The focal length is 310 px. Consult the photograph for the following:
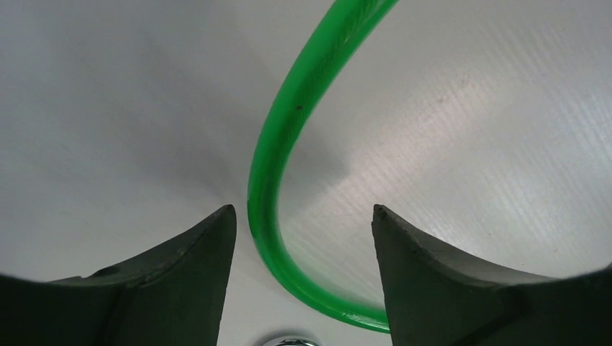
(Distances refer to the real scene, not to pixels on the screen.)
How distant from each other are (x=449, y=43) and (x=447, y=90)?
0.075 feet

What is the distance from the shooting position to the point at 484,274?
0.223ft

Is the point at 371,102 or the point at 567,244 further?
the point at 567,244

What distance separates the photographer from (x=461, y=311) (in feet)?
0.21

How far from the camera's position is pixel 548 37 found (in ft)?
0.52

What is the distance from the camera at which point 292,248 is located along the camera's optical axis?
18.3cm

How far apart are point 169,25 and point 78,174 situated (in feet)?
0.28

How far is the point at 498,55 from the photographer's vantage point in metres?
0.16

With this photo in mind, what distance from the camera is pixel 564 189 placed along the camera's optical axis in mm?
197

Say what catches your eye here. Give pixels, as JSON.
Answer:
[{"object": "cable", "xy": [263, 187]}]

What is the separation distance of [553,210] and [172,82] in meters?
0.24

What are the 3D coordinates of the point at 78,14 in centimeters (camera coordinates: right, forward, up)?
(-9.5, 12.7, 6.6)

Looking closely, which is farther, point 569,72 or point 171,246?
point 569,72

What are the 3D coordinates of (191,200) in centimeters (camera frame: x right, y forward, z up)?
(-6.1, 16.3, -1.4)

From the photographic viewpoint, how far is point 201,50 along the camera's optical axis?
0.14 metres

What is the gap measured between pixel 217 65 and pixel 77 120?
0.07 m

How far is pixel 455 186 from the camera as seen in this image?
7.23 inches

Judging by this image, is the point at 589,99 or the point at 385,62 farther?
the point at 589,99
